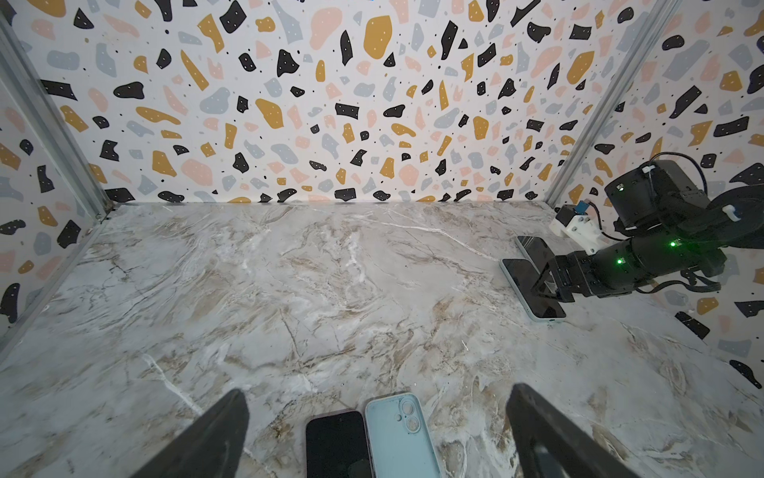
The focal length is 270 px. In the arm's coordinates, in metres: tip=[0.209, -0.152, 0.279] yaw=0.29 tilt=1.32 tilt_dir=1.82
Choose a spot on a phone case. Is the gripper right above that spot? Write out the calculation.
Phone case: pixel (404, 457)
Going straight down, the gripper lands: below the picture
Error right in the picture ≈ 0.077 m
Error up in the picture ≈ 0.053 m
Picture right, in the arm's axes = (cos(yaw), sin(yaw)) = (cos(0.29), sin(0.29)) = (0.958, 0.286)
Picture up, in the arm's axes = (-sin(yaw), cos(yaw)) = (-0.286, 0.958)
Move = error right × picture right + error up × picture up = 0.077 × (0.958, 0.286) + 0.053 × (-0.286, 0.958) = (0.059, 0.073) m
Target = tip + move = (0.209, -0.152) + (0.059, 0.073) = (0.268, -0.079) m
Length of the move = √(0.059² + 0.073²) = 0.094 m
Lined up (within 0.02 m)? 0.094 ≥ 0.02, so no
